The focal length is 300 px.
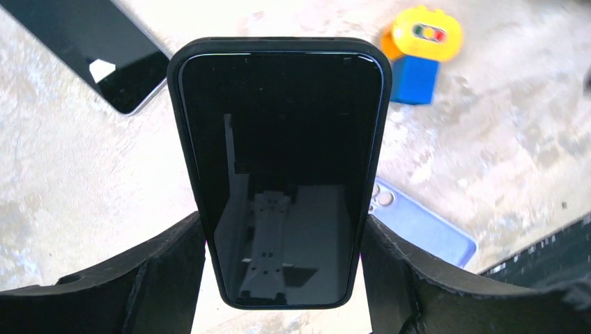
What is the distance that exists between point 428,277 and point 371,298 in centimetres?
5.4

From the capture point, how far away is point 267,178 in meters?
0.12

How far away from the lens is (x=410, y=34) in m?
0.26

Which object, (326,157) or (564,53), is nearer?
(326,157)

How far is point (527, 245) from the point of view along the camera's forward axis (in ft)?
1.10

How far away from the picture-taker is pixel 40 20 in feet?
0.82

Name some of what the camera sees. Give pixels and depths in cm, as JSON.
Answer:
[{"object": "black phone", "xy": [279, 160], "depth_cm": 11.3}]

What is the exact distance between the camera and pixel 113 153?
11.12 inches

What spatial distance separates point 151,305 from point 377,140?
90 millimetres

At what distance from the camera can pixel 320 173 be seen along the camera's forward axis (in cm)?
11.6

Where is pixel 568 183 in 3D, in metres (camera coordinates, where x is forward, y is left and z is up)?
(0.327, -0.296, -0.015)

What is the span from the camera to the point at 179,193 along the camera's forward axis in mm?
294

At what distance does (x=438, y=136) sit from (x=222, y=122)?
26.4 cm

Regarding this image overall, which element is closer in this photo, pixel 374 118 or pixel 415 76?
pixel 374 118

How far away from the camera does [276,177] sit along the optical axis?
118mm

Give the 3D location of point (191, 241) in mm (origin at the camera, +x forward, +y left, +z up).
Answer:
(119, 43, -29)

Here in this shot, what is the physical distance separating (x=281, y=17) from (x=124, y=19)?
13.6 centimetres

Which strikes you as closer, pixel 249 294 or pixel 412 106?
pixel 249 294
